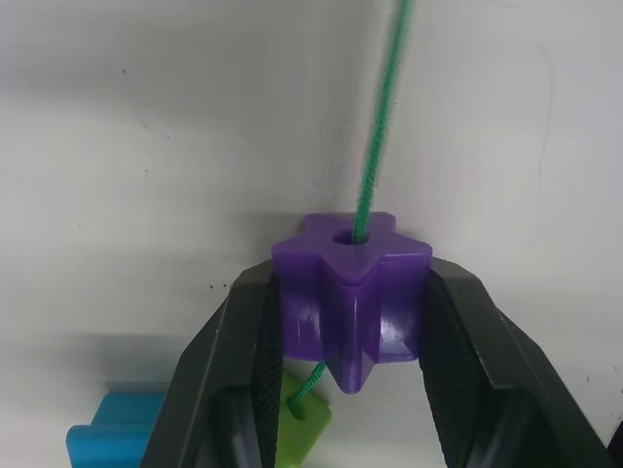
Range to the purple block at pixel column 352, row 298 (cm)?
7.4 centimeters
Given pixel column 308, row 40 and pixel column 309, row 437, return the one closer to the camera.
pixel column 308, row 40
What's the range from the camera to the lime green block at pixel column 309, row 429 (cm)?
10.5 centimeters
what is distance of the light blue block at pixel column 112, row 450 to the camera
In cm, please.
9.7 centimeters
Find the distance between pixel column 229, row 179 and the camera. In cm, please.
9.3 centimeters
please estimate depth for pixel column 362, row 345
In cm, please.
8.0 centimeters
